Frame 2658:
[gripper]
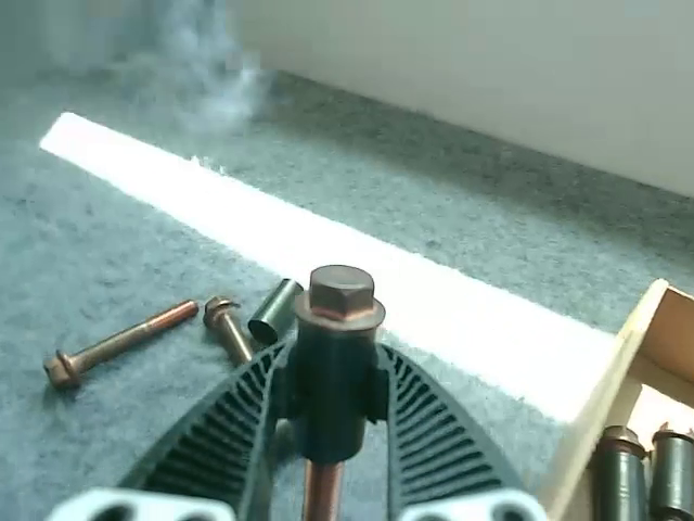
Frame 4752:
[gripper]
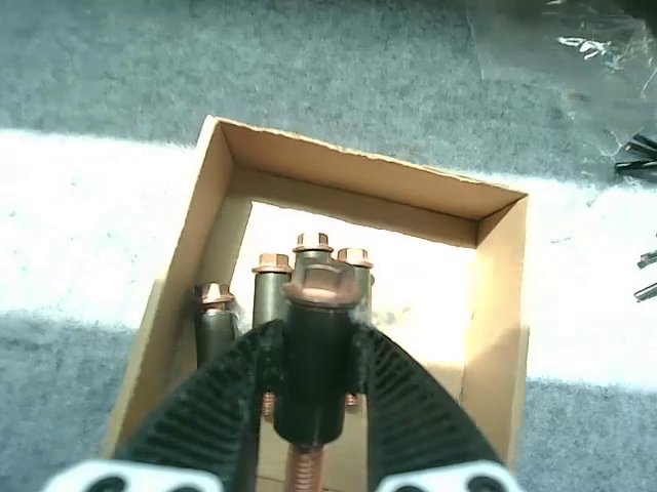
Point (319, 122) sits 26.1 cm from the camera.
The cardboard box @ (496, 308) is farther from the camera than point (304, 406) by 10.4 cm.
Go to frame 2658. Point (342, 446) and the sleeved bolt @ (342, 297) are 3.9 cm apart.
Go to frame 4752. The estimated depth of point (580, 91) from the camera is 29.0 cm.
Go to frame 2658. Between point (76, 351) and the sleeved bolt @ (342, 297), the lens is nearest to the sleeved bolt @ (342, 297).
